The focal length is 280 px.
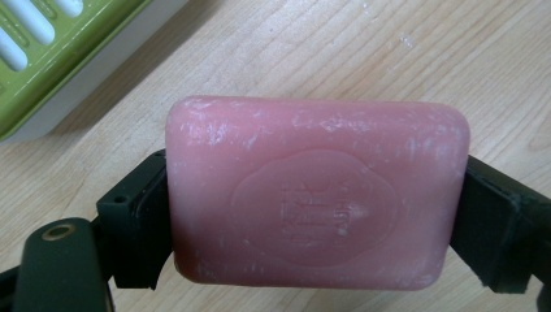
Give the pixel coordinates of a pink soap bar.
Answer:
(319, 191)

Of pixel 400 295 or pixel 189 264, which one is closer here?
pixel 189 264

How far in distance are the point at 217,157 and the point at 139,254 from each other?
0.030 metres

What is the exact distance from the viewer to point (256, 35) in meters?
0.129

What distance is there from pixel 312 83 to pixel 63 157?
12.8 cm

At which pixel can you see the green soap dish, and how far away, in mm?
(57,72), 100 mm

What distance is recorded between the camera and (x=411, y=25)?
127 millimetres

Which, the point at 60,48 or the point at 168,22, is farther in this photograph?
the point at 168,22

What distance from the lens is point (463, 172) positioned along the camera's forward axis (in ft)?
0.238

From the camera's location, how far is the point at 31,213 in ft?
0.471

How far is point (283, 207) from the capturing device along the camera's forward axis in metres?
0.072

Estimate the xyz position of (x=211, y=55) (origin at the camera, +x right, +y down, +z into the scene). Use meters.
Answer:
(-0.030, -0.047, 0.130)

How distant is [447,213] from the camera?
74 mm

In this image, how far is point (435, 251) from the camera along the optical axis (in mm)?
76

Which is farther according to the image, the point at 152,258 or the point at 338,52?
the point at 338,52

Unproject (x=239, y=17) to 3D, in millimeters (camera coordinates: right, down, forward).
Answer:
(-16, -63, 128)

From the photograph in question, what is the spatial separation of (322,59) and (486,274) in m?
0.100

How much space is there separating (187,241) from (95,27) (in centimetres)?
8.0

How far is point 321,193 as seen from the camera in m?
0.070
